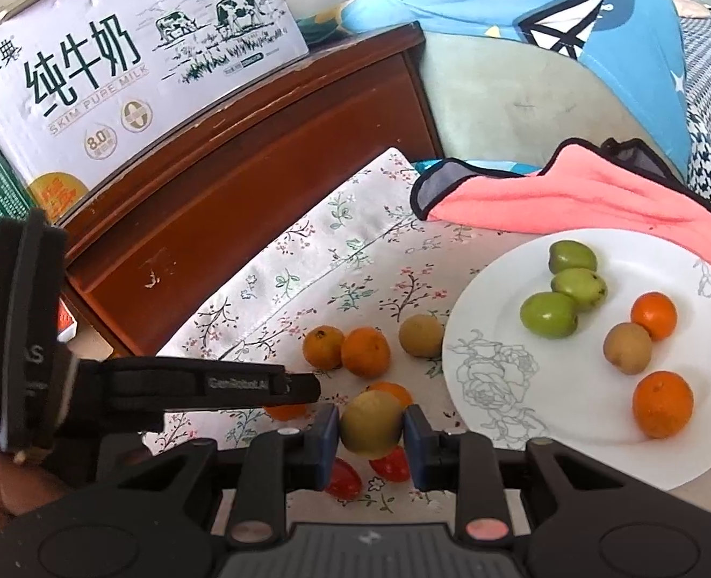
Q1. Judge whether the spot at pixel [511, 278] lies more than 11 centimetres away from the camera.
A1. yep

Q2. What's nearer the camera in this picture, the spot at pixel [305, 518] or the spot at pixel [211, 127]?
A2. the spot at pixel [305, 518]

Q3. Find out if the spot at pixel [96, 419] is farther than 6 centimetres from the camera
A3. yep

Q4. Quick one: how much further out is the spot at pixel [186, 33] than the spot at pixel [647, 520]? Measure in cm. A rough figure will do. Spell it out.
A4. twenty-seven centimetres

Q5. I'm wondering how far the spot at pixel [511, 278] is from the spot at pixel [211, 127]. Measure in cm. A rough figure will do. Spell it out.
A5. twenty-seven centimetres

